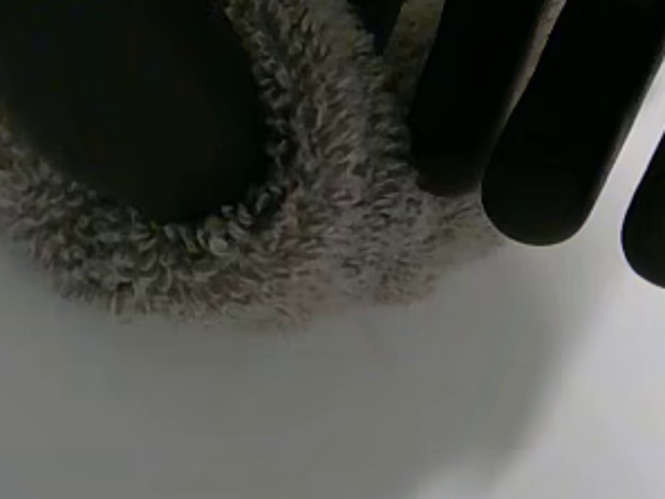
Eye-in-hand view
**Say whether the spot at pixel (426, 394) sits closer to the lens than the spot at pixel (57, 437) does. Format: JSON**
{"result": false}

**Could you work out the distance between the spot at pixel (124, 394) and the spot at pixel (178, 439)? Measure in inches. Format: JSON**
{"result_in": 0.4}

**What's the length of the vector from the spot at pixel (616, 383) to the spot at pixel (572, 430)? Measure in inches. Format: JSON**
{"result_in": 0.8}

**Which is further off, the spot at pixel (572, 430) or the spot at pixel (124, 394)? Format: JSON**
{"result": "spot at pixel (572, 430)"}

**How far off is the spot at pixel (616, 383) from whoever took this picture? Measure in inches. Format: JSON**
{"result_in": 6.8}

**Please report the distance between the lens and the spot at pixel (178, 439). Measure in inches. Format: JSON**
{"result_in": 5.0}

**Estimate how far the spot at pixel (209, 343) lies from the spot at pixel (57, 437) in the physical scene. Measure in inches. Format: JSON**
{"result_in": 1.0}

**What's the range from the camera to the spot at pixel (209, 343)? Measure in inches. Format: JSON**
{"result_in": 5.3}

